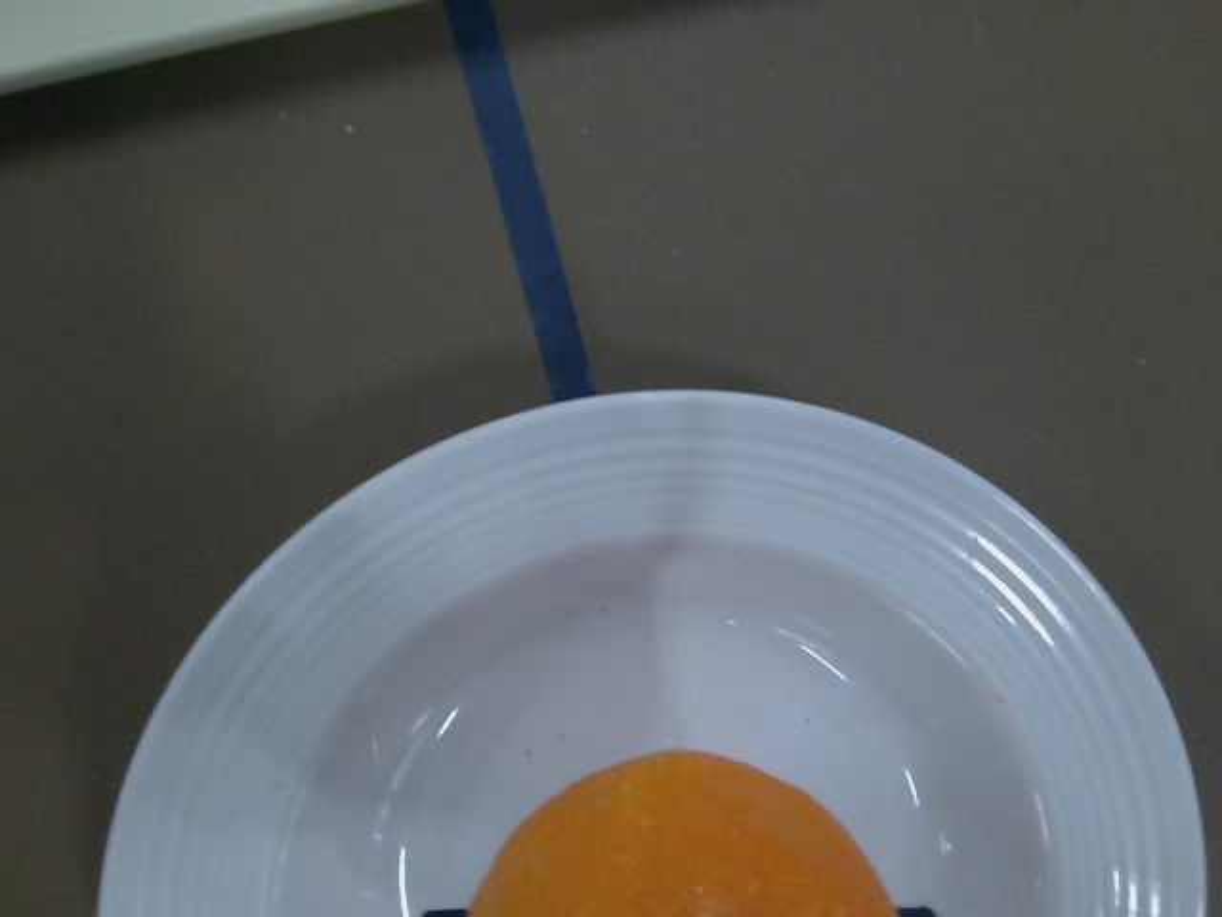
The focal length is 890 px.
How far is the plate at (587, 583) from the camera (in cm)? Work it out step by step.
Actual span: about 19.7 cm
Edges: (189, 654), (1142, 654)
Span in pixels = 1142 - 189 = 953 px
Distance = focal length * actual span / span in pixels = 890 * 19.7 / 953 = 18.4 cm
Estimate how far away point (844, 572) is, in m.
0.188
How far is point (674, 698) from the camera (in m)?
0.199
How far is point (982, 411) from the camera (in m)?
0.214
